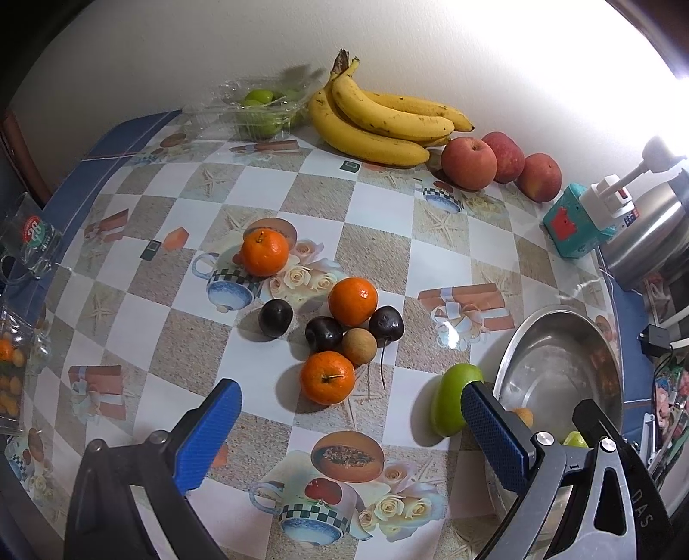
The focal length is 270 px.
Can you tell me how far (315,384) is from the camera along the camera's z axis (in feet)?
0.534

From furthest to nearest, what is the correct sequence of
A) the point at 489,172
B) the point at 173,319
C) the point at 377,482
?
1. the point at 489,172
2. the point at 173,319
3. the point at 377,482

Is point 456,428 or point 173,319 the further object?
point 173,319

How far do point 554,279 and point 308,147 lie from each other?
1.171 feet

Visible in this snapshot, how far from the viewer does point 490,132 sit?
0.318 metres

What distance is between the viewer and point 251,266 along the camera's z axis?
7.73 inches

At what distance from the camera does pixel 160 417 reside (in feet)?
0.520

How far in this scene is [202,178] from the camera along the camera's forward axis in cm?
25.6

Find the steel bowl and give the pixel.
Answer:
(508, 371)

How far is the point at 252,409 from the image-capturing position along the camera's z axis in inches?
6.87

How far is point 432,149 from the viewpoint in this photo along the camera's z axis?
1.084ft

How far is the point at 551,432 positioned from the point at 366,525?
197 millimetres

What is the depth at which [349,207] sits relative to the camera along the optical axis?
254mm

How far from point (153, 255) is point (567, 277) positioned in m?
0.496

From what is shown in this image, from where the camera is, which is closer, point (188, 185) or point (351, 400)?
point (351, 400)

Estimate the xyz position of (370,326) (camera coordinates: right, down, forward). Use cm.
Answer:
(1.6, 1.7, 19.5)

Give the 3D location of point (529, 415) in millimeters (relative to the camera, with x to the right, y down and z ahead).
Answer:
(151, 94, 169)

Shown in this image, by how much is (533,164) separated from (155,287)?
50.5cm

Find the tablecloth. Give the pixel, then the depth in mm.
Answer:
[388, 241], 242 mm
